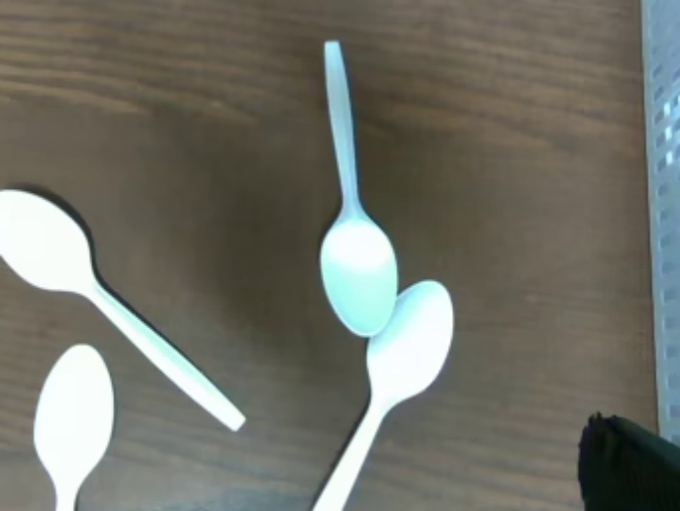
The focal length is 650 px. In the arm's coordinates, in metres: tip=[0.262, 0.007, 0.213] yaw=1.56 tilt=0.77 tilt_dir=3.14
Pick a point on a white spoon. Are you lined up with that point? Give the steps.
White spoon: at (355, 254)
Spot straight below the gripper: (271, 440)
Error right in the image ≈ 0.041 m
Error up in the image ≈ 0.086 m
Image right, in the arm's axes = (cos(yaw), sin(yaw)) = (cos(1.56), sin(1.56)) = (0.011, 1.000)
Image up, in the arm's axes = (-sin(yaw), cos(yaw)) = (-1.000, 0.011)
Move = error right × image right + error up × image up = 0.041 × (0.011, 1.000) + 0.086 × (-1.000, 0.011) = (-0.086, 0.042) m
Goal = tip + move = (0.262, 0.007) + (-0.086, 0.042) = (0.176, 0.049) m
Distance to move = √((-0.086)² + 0.042²) = 0.096 m
Lined up (within 0.02 m)? 0.096 ≥ 0.02, so no
